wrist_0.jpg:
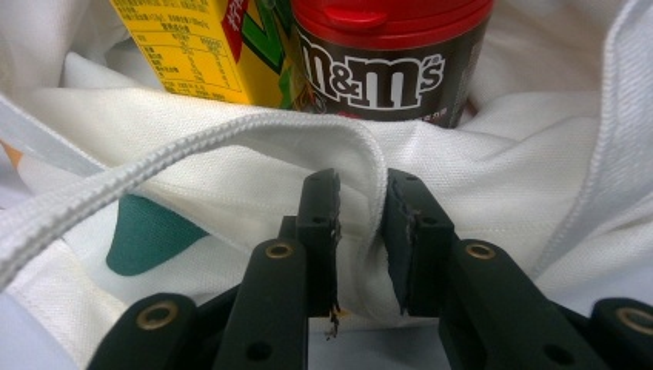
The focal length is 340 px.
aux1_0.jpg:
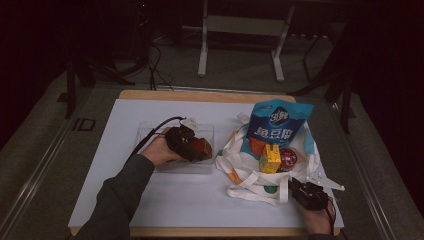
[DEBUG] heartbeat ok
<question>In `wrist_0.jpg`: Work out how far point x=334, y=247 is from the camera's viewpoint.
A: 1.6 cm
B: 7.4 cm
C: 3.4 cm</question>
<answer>B</answer>
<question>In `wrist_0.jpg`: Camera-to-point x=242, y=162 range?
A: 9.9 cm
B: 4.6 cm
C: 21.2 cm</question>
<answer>A</answer>
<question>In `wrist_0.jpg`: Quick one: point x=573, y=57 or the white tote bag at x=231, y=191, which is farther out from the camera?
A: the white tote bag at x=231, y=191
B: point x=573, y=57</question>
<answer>B</answer>
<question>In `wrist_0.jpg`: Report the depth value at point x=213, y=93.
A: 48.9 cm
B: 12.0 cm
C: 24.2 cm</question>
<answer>B</answer>
